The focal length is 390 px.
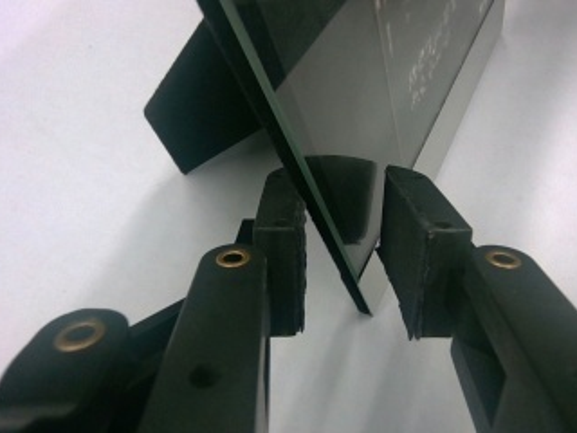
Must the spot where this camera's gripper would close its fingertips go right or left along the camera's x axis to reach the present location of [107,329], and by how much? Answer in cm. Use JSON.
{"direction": "left", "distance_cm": 4.1}

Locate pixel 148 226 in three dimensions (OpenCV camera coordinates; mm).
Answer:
(-56, 4, 161)

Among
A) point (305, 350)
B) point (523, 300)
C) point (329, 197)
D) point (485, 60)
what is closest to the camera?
point (523, 300)

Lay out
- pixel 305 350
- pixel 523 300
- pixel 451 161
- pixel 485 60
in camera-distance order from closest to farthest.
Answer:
pixel 523 300 < pixel 305 350 < pixel 451 161 < pixel 485 60

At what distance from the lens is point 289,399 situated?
0.409ft

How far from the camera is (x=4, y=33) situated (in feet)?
0.77

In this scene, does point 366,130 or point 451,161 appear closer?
point 366,130

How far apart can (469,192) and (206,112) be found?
10.7 centimetres

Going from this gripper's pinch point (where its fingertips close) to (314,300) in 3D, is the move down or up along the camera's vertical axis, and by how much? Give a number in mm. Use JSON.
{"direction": "down", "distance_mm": 34}

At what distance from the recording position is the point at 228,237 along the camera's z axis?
0.507 ft

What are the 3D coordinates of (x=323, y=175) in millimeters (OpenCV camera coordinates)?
(7, -8, 79)

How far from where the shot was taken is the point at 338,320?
5.27 inches

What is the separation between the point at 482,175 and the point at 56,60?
222 mm

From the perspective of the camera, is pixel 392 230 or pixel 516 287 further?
pixel 392 230

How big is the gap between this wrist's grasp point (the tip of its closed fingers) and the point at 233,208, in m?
0.06

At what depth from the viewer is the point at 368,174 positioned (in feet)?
0.31

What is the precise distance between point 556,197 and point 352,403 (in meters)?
0.11

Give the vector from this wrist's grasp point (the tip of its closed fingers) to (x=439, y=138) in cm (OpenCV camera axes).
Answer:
(4.3, -2.5, 3.4)

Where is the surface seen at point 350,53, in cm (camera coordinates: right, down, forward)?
(1.2, -3.2, 7.7)

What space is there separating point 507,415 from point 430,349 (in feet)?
0.24

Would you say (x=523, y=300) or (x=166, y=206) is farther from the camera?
(x=166, y=206)

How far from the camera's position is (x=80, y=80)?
208 mm

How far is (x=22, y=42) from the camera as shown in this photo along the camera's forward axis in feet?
0.75

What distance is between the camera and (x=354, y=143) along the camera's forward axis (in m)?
0.09

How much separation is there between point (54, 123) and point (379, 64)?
0.17m

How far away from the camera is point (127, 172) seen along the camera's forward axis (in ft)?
0.58

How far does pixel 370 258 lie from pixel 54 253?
127mm
